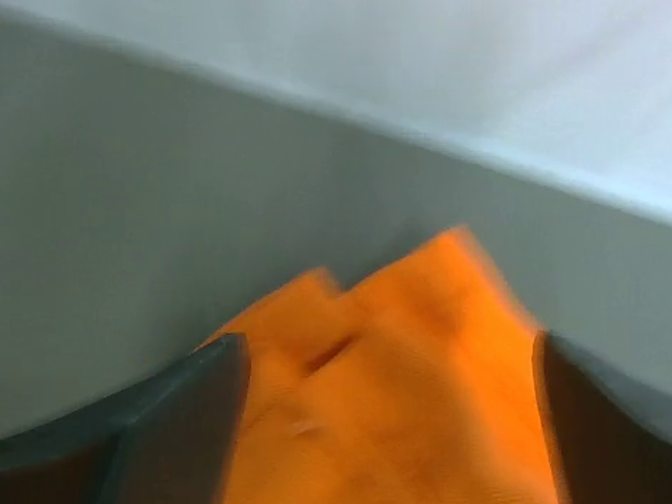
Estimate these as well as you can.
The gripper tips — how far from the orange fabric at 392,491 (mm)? approx 47 millimeters
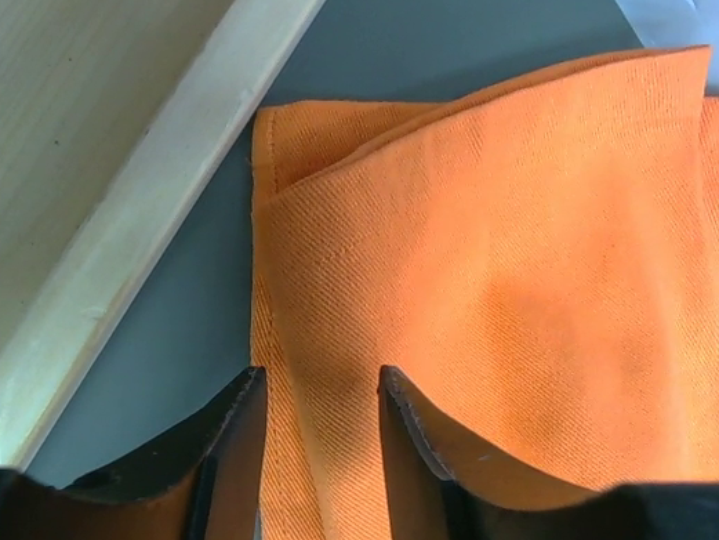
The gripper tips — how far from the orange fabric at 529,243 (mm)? approx 97 millimeters
